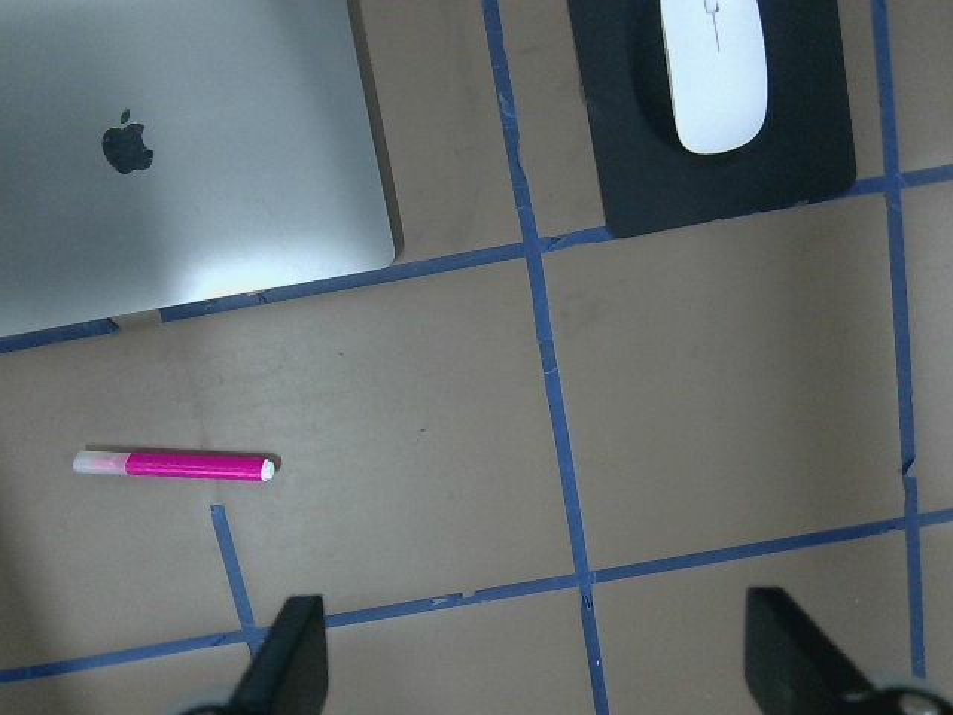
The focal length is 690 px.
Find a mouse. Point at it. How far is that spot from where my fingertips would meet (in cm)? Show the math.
Where the fingertips would meet: pixel (532, 611), depth ≈ 16.0 cm
Mouse: pixel (712, 58), depth ≈ 41.4 cm
Ahead = object depth - fingertip depth = 41.4 - 16.0 = 25.4 cm
Right of the fingertips ≈ 12.6 cm
Down from the fingertips ≈ -23.7 cm
Total distance = sqrt(ahead^2 + right^2 + down^2) = sqrt(25.4^2 + 12.6^2 + (-23.7)^2) = 37.0 cm
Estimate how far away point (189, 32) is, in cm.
42.1
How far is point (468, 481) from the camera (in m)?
0.484
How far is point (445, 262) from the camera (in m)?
0.455
